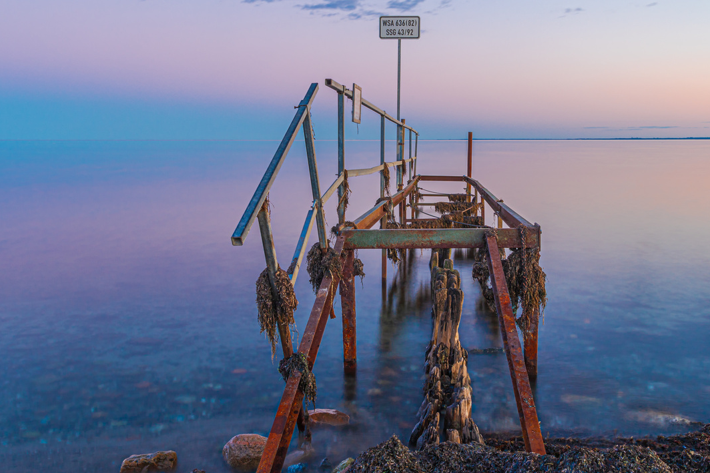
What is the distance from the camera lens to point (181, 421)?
6.27m

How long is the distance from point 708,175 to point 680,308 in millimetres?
39759

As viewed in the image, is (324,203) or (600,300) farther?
(600,300)

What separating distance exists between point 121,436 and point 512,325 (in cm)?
461

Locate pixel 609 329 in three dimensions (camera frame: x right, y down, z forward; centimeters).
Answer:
(475, 173, 914)

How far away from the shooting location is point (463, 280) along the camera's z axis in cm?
1348

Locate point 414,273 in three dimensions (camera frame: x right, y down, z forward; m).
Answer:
(1.72, 1.05, 14.37)

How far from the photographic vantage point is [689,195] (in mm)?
28310

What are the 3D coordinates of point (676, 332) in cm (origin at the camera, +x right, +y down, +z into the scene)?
(586, 175, 886)

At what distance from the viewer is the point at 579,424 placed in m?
5.94

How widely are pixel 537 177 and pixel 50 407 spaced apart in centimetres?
3986

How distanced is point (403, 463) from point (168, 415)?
3884 mm

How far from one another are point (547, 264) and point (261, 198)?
12.4 meters

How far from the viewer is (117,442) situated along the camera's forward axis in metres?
5.91

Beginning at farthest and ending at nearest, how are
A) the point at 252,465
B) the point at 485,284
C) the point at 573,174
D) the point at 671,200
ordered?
the point at 573,174 > the point at 671,200 > the point at 485,284 > the point at 252,465

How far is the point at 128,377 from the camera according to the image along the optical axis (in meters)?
7.55

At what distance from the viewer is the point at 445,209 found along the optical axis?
15.5m

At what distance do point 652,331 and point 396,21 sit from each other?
7.69 m

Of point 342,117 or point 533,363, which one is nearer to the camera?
point 342,117

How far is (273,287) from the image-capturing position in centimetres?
414

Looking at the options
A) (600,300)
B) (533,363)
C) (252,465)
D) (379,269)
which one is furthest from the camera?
(379,269)

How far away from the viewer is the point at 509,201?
89.7 feet

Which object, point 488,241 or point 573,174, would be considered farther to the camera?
point 573,174
